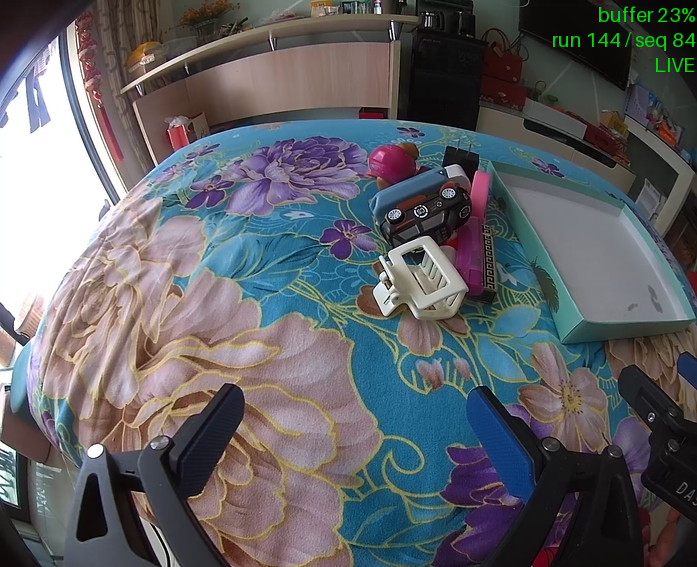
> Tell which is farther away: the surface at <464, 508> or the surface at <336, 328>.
The surface at <336, 328>.
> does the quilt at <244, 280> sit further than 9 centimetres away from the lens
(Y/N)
Y.
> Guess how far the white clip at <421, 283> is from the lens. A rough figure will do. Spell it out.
Sixteen centimetres.
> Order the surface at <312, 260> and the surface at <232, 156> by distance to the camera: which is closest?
The surface at <312, 260>.
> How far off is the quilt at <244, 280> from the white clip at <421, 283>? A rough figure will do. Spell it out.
Thirteen centimetres.
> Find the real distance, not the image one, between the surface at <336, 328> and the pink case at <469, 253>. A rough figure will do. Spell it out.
Eleven centimetres.
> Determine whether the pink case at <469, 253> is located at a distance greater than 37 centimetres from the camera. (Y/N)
N.
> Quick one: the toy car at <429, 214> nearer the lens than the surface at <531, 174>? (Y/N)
Y.
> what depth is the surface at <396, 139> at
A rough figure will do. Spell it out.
Thirty-four centimetres.
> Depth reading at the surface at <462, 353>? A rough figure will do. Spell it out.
Fifteen centimetres.
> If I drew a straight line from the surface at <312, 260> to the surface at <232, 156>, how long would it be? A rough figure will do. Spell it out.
Twenty-nine centimetres.
